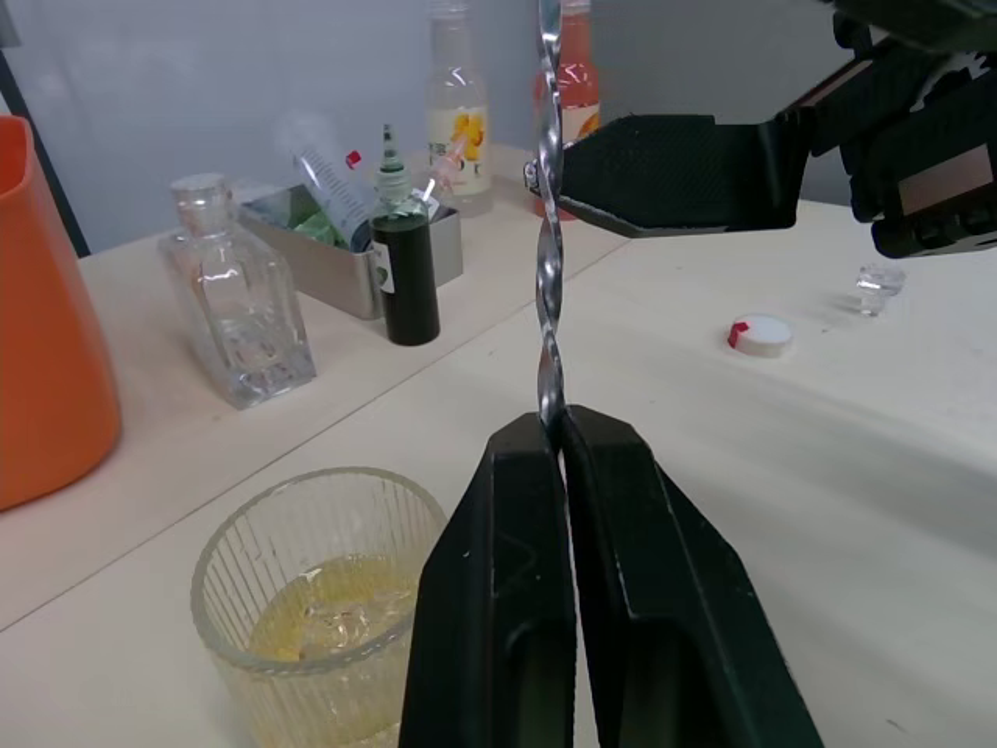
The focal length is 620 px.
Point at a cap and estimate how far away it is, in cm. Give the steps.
Location: (764, 335)
Edge pixels: (730, 332), (790, 339)
Apparent span = √((790 − 730)² + (339 − 332)²) = 60 px
Real span ≈ 3.7 cm
Depth = focal length × real span / apparent span = 620 × 3.7 / 60 = 38.2 cm
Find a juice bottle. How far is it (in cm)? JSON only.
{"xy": [577, 70], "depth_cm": 56.7}
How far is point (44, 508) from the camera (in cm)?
32.1
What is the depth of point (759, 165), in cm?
15.9
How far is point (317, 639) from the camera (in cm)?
18.4
